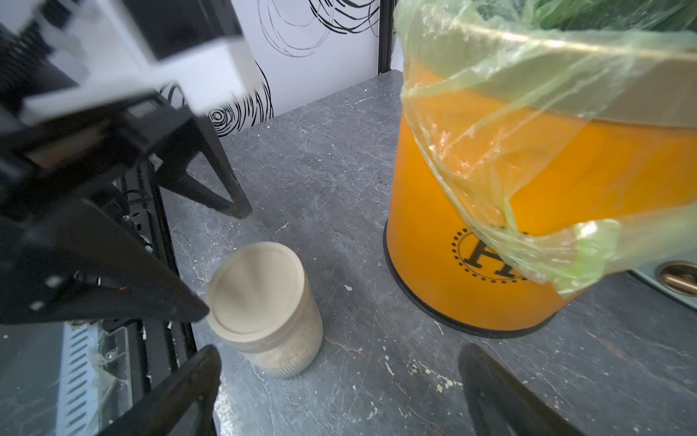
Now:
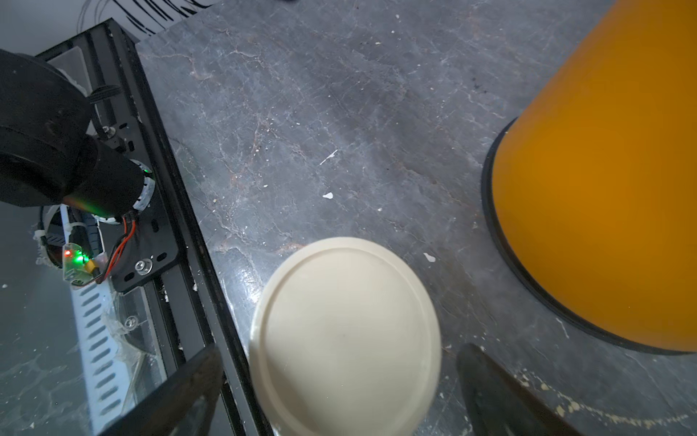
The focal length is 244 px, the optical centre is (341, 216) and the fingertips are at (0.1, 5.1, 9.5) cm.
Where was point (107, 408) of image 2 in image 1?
[72, 432]
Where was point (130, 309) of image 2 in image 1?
[111, 346]
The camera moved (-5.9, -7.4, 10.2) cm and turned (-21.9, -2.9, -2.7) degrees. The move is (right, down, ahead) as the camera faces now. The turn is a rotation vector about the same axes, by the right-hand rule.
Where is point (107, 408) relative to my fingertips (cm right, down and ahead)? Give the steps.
In image 1: (72, 432)
Lens distortion: small
Corrected for the turn = (72, 432) rotated by (21.9, 2.9, 2.7) degrees = (140, 289)
Shift in y = 289 − 408 = -119 px
Pixels from centre = 289 − 216 = 73 px
Depth = (focal length × move down − pixels from centre × move ahead) / shift = (244 × (-7.4) − 73 × 10.2) / (-119) = (-1805.6 − 744.6) / (-119) = -2550.2 / (-119) = 21.4 cm
Right of the camera ≈ -20.6 cm
Down from the camera ≈ 15.7 cm
Offset = (right, down, depth) − fingertips = (-20.6, 15.7, 21.4) − (0.1, 5.1, 9.5) = (-20.7, 10.6, 11.9) cm
Between the fingers? no
